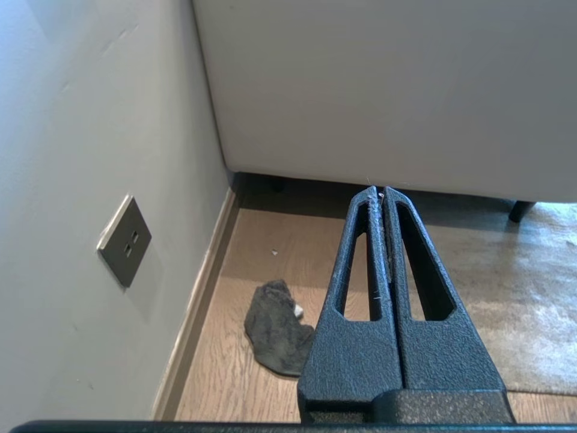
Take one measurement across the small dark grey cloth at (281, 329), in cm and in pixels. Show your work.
True size ≈ 9.8 cm
Edge pixels: (253, 347), (297, 319)
Size in the image = √((297 - 253)² + (347 - 319)²) = 52 px
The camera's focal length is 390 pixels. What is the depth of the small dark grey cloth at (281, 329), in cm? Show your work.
Depth = focal length · true size / size in the image = 390 · 9.8 / 52 = 73.5 cm
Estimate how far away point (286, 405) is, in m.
0.720
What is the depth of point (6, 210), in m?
0.302
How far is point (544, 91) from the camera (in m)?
0.694
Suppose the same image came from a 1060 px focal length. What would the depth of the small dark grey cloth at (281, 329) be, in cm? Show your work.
Depth = focal length · true size / size in the image = 1060 · 9.8 / 52 = 199.8 cm
